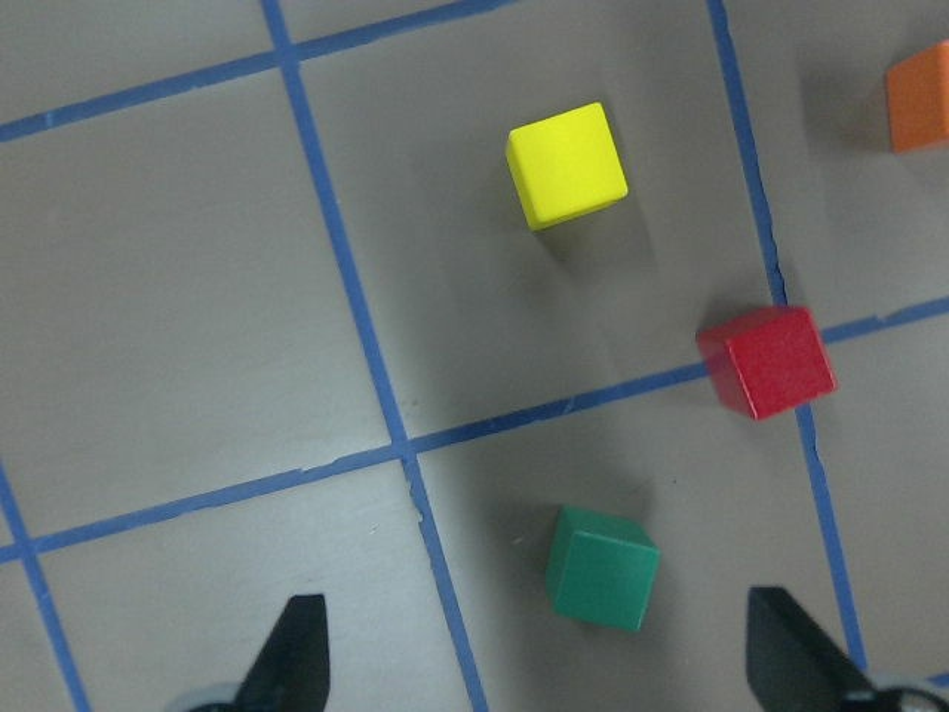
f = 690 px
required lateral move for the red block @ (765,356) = Right
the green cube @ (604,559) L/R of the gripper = Right
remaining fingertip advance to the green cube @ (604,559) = 201 mm
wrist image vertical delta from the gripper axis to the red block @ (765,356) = Up by 35 mm
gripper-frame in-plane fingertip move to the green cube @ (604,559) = Right by 53 mm, down by 73 mm
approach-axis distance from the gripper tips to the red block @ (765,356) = 209 mm
